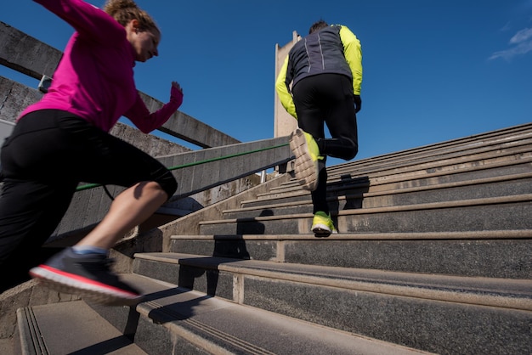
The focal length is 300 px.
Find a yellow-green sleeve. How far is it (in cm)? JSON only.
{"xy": [353, 56], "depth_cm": 158.1}
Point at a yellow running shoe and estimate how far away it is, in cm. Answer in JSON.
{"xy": [305, 159], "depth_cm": 134.2}
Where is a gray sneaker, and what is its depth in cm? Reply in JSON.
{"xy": [85, 278], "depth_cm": 76.4}
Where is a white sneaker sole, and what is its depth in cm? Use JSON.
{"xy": [84, 288], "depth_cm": 75.5}
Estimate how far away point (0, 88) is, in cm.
213.1
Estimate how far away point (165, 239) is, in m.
2.072
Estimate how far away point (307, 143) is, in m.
1.338
